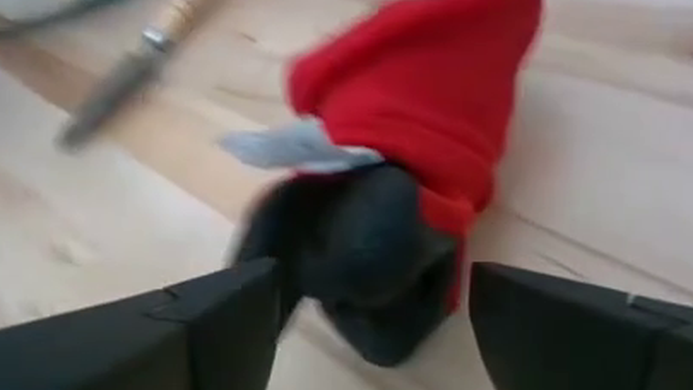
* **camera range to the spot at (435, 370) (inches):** 6.6
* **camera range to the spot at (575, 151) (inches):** 7.5
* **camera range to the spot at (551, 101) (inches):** 8.0
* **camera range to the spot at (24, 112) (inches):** 12.8
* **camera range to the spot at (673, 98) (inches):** 7.4
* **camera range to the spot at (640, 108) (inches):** 7.5
